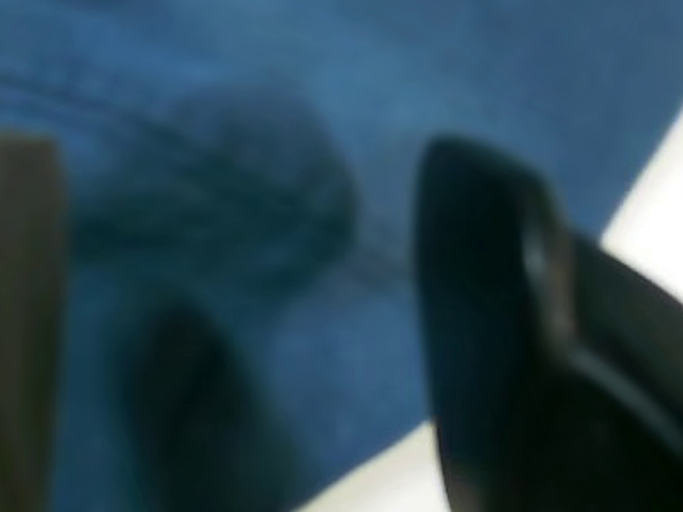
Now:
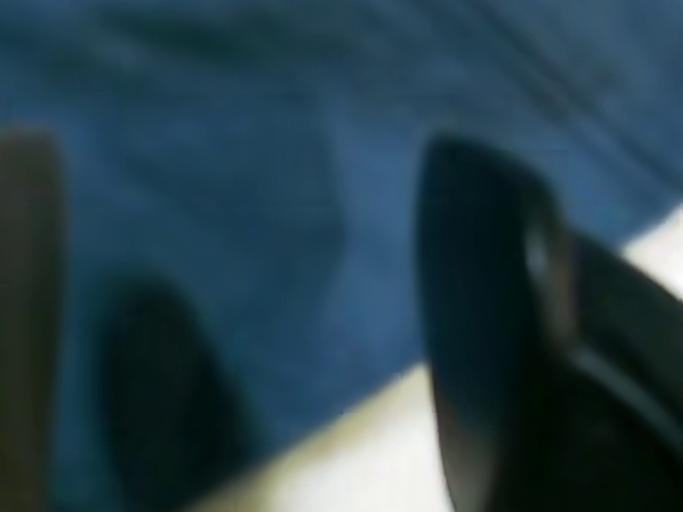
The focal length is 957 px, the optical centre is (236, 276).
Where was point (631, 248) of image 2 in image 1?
hidden
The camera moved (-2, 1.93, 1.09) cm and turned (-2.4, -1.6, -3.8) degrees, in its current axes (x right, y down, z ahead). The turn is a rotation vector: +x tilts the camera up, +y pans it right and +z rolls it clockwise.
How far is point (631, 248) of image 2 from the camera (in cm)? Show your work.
In image 1: hidden, so can't triangulate
Depth by eye ~ 13.5 cm
